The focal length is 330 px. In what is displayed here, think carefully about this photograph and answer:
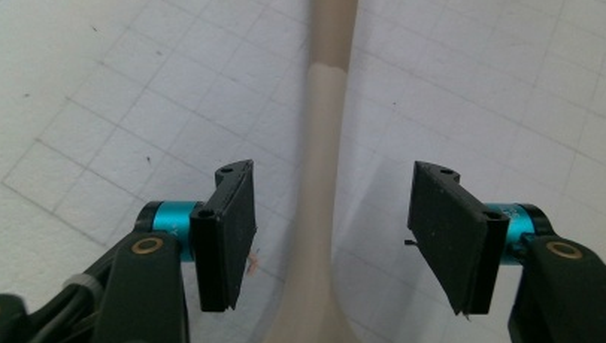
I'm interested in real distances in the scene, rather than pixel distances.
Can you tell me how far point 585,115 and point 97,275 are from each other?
0.180 metres

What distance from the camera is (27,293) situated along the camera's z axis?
11.1cm

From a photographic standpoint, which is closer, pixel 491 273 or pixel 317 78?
pixel 491 273

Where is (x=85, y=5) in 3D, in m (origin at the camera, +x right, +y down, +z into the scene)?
(-0.097, -0.074, 0.143)

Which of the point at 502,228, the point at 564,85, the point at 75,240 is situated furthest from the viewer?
the point at 564,85

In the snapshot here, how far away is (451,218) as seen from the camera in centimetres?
7.6

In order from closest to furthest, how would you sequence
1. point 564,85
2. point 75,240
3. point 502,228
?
1. point 502,228
2. point 75,240
3. point 564,85

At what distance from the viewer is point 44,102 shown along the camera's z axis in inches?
5.11

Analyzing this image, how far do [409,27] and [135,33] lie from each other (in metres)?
0.121

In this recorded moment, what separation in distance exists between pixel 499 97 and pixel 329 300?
0.108 metres

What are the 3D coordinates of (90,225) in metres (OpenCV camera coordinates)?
(-0.078, 0.020, 0.118)

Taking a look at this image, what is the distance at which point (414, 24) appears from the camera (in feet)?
0.473

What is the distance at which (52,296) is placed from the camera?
111 millimetres

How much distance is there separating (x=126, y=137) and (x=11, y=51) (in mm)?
66

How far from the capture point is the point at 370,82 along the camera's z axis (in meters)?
0.136

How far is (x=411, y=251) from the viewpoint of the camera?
0.118 metres

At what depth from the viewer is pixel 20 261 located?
114 millimetres

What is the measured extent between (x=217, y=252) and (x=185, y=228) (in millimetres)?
11

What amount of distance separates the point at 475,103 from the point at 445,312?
0.274 ft

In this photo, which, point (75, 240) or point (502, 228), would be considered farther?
point (75, 240)

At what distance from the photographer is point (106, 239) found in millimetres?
116

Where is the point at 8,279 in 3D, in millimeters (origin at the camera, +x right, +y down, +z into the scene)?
(-103, 38, 112)

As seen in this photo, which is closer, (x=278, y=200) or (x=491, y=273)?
(x=491, y=273)
